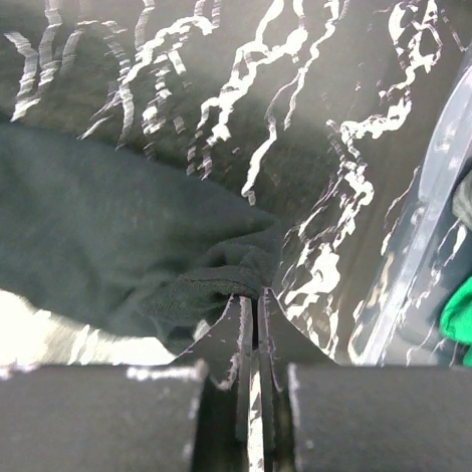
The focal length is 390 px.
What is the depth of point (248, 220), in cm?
27.4
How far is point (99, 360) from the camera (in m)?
0.33
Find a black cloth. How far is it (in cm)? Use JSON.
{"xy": [119, 243], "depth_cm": 27.6}
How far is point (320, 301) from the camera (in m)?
0.35
